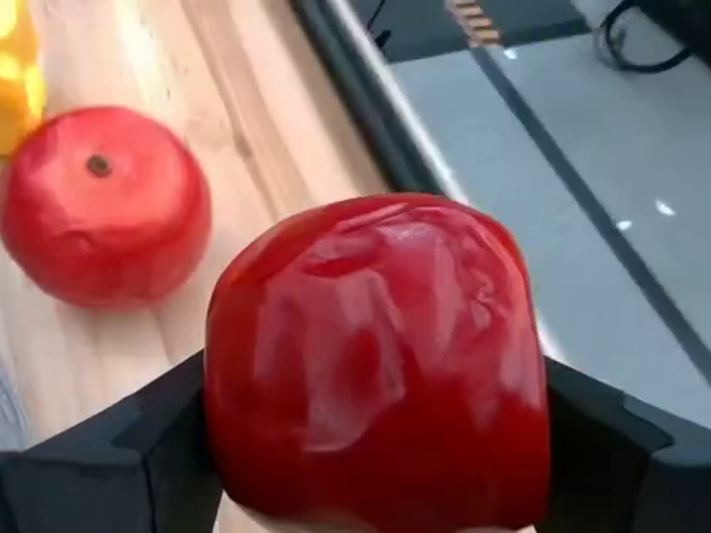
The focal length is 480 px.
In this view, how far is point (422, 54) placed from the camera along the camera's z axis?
5.041ft

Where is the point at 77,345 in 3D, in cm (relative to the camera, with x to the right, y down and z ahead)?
(-11.5, 3.3, 19.0)

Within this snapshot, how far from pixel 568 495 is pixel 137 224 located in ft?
0.472

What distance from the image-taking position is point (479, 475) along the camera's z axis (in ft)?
0.225

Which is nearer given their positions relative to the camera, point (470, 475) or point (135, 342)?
point (470, 475)

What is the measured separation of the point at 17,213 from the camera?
0.494ft

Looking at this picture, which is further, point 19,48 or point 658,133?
point 658,133

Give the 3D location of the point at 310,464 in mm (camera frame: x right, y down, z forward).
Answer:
(-7, 28, 68)

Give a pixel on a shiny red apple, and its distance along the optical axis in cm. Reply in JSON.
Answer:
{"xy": [374, 363], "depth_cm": 6.8}

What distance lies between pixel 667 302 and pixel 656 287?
0.044 m

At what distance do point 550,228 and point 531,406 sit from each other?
135.7 cm

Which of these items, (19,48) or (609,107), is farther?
(609,107)

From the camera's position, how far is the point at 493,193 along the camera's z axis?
1.343 meters

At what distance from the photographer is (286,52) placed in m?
0.298

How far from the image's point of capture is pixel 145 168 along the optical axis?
16.5 cm

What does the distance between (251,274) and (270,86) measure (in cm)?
23.6

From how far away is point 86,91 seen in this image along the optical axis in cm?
25.3

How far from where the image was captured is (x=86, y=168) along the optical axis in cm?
15.5
